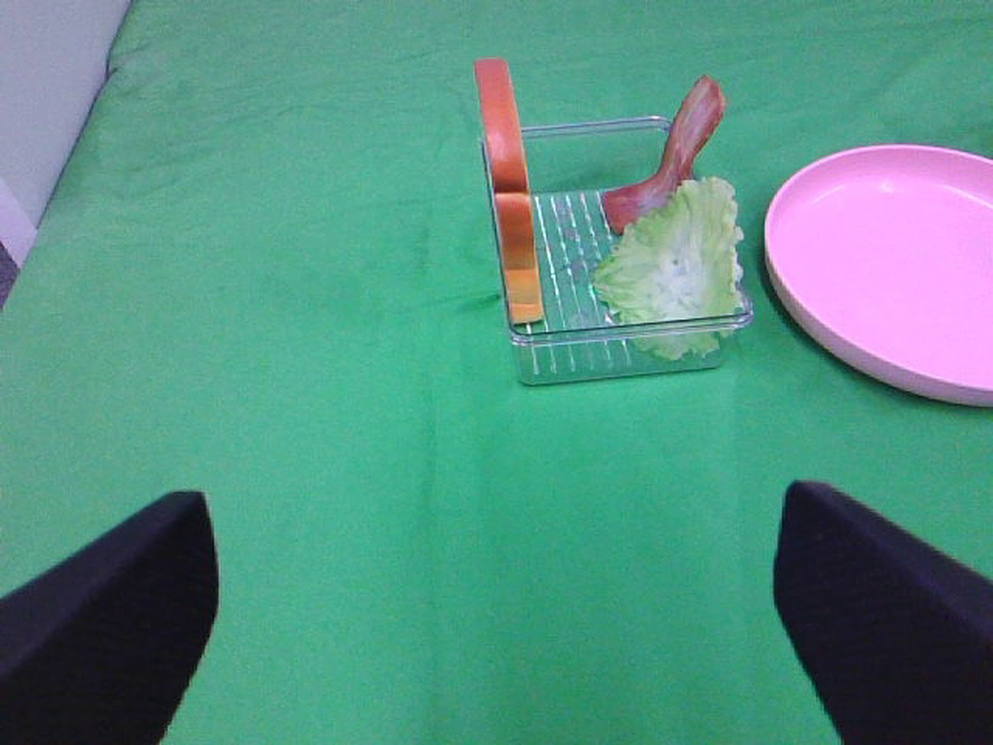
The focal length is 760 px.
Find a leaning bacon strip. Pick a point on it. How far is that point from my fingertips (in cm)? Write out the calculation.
Where the fingertips would meet: at (492, 540), depth ~ 12.1 cm
Leaning bacon strip: at (675, 155), depth ~ 50.2 cm
Forward = object depth - fingertip depth = 50.2 - 12.1 = 38.1 cm
Right of the fingertips ~ 11.9 cm
Down from the fingertips ~ -15.1 cm
Straight-line distance = sqrt(forward**2 + right**2 + down**2) = sqrt(38.1**2 + 11.9**2 + (-15.1)**2) = 42.7 cm
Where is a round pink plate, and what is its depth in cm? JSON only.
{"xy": [885, 256], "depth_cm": 49.1}
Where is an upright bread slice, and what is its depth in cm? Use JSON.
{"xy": [505, 187], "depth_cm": 39.7}
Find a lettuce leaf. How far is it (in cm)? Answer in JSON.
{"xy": [675, 269], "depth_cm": 47.7}
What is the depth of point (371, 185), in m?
0.563
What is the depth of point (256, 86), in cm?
65.3
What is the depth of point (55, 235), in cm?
53.5
